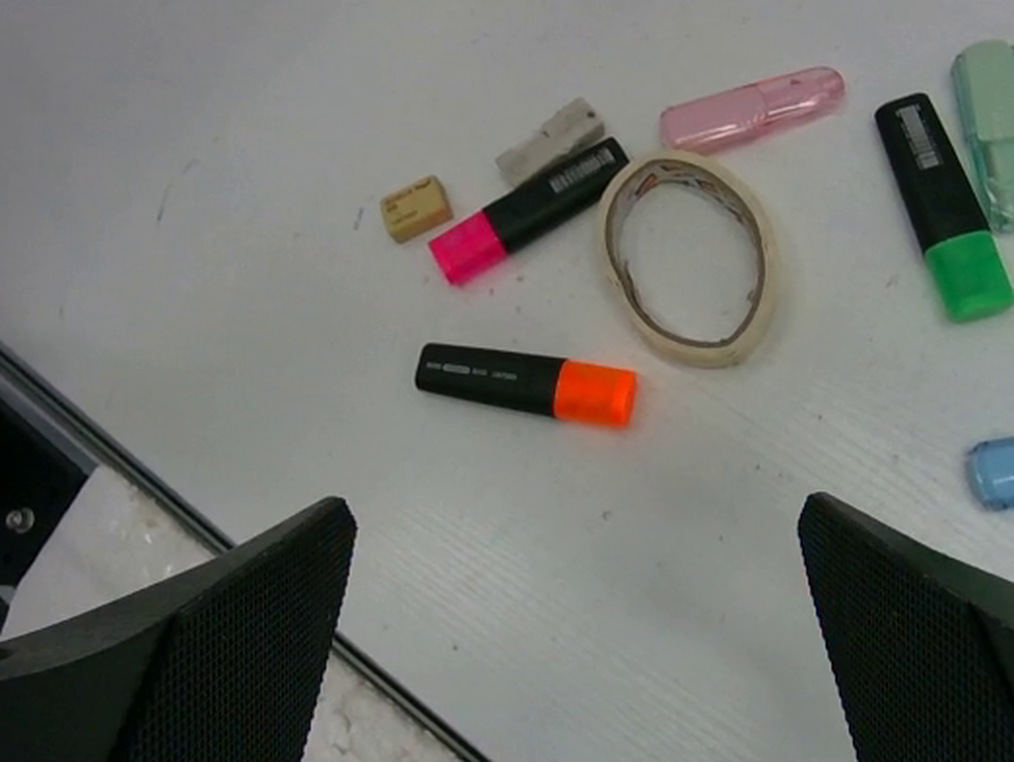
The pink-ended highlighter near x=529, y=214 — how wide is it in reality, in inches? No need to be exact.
1
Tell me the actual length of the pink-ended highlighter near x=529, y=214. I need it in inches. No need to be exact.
4
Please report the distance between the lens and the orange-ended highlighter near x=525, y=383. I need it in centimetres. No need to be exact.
34
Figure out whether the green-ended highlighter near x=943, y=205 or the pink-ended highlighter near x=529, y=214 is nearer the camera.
green-ended highlighter
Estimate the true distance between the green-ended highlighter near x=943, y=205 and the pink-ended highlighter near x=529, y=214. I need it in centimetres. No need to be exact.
18
